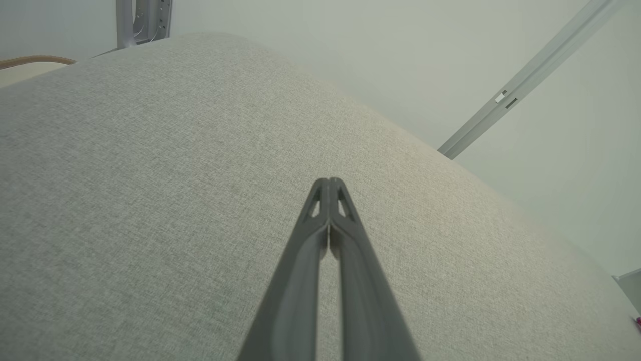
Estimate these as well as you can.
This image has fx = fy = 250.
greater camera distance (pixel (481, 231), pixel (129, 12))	pixel (129, 12)
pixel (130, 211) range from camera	16 centimeters
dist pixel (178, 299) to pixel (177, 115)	16 centimeters
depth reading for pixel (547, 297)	30 centimeters
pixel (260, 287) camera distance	17 centimeters
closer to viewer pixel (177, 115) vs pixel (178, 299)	pixel (178, 299)
